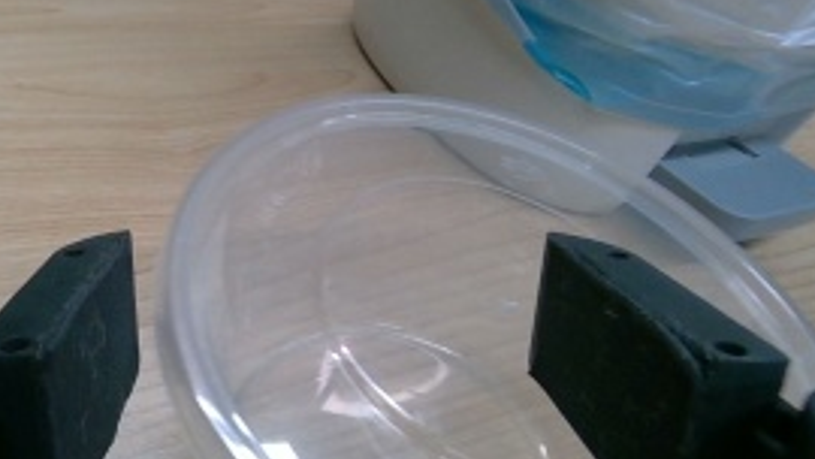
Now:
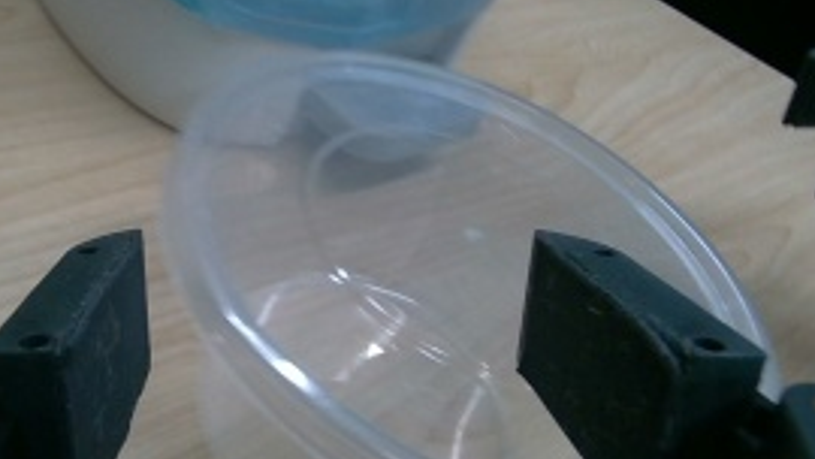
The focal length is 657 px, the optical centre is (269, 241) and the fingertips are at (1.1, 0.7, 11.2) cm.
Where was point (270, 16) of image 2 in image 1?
[654, 101]
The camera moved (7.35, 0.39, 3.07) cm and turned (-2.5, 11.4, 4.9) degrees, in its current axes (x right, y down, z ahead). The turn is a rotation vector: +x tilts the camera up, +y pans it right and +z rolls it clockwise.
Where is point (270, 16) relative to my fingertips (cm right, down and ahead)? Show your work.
In image 1: (654, 101)
Lens distortion: small
Corrected for the turn = (654, 101) rotated by (2.5, -11.4, -4.9) degrees = (485, 59)
Disparity in x = 485 - 270 = 215 px
Pixels from centre = 485 - 269 = 216 px
Depth = (focal length × move right - pixels from centre × move ahead) / disparity = (657 × 7.35 - 216 × 3.07) / 215 = (4828.95 - 663.12) / 215 = 4165.83 / 215 = 19.4 cm
Right of the camera = (x - centre x) × depth / focal length = (270 - 269) × 19.4 / 657 = 0.0 cm
Down from the camera = (y - centre y) × depth / focal length = (16 - 241) × 19.4 / 657 = -6.6 cm
Offset = (right, down, depth) - fingertips = (0.0, -6.6, 19.4) - (1.1, 0.7, 11.2) = (-1.1, -7.3, 8.2) cm
Between the fingers? no
